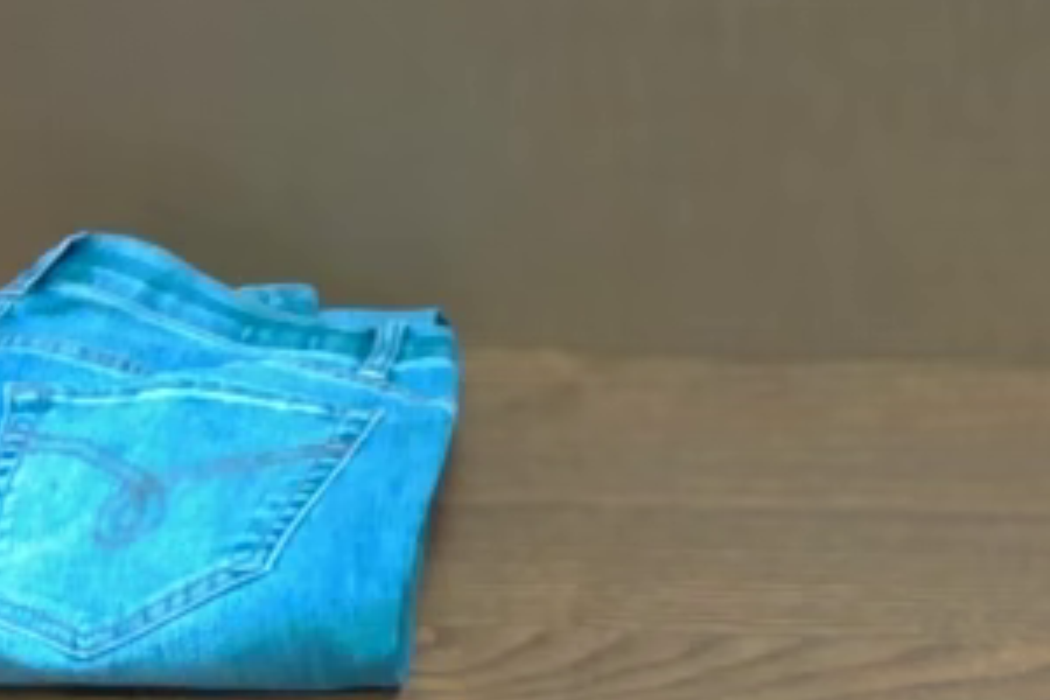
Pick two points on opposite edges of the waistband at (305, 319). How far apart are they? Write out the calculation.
Physical size ≈ 19.4 cm
Edges: (43, 256), (451, 355)
Size in the image = √((451 - 43)² + (355 - 256)²) = 420 px
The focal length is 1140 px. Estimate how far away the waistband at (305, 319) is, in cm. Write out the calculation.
Depth = focal length × physical size / size in the image = 1140 × 19.4 / 420 = 52.7 cm
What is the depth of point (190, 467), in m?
0.41
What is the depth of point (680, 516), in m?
0.48
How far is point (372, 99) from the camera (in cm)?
55.1
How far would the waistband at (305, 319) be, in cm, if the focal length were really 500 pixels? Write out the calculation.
Depth = focal length × physical size / size in the image = 500 × 19.4 / 420 = 23.1 cm
